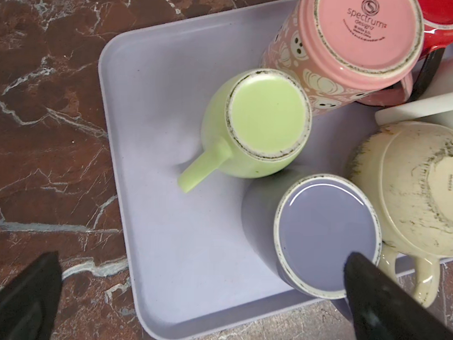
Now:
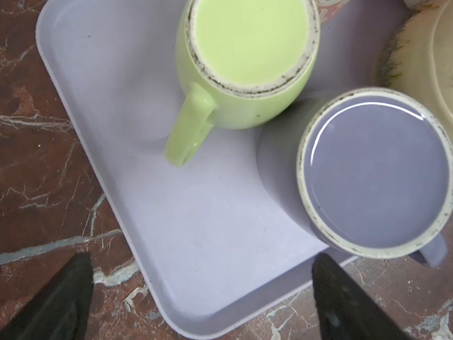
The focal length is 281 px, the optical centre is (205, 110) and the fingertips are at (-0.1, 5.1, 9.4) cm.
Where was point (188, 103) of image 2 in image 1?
[213, 148]
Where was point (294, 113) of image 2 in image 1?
[280, 177]
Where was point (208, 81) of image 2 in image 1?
[232, 139]
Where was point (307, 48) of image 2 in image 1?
[300, 138]
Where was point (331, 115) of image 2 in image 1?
[306, 186]
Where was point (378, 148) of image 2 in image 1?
[332, 218]
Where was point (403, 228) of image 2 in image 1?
[338, 279]
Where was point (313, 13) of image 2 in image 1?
[308, 117]
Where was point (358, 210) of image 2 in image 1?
[310, 258]
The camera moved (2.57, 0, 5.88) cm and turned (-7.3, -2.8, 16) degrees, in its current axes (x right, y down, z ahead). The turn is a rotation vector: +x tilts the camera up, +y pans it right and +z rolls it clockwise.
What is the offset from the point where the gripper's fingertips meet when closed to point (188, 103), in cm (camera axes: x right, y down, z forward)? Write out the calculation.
Match in image 1: (213, 148)
Lens distortion: small
With the camera's turn undone = (213, 148) rotated by (7.3, 2.8, -16) degrees = (232, 107)
Disparity in x = 232 - 188 = 44 px
Pixels from centre = 232 - 205 = 27 px
Depth = (focal length × move right - pixels from centre × move ahead) / disparity = (281 × 2.57 - 27 × 5.88) / 44 = (722.17 - 158.76) / 44 = 563.41 / 44 = 12.8 cm
Right of the camera = (x - centre x) × depth / focal length = (188 - 205) × 12.8 / 281 = -0.8 cm
Down from the camera = (y - centre y) × depth / focal length = (103 - 110) × 12.8 / 281 = -0.3 cm
From the fingertips = (right, down, depth) - fingertips = (-0.8, -0.3, 12.8) - (-0.1, 5.1, 9.4) = (-0.7, -5.4, 3.4) cm
Between the fingers? no
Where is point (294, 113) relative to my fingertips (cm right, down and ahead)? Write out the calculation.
Match in image 1: (280, 177)
Lens distortion: small, but non-square pixels can throw off triangulation
Depth ≈ 15.6 cm
Right of the camera = (x - centre x) × depth / focal length = (294 - 205) × 15.6 / 281 = 4.9 cm
Down from the camera = (y - centre y) × depth / focal length = (113 - 110) × 15.6 / 281 = 0.2 cm
From the fingertips = (right, down, depth) - fingertips = (4.9, 0.2, 15.6) - (-0.1, 5.1, 9.4) = (5.0, -4.9, 6.2) cm
Between the fingers? no
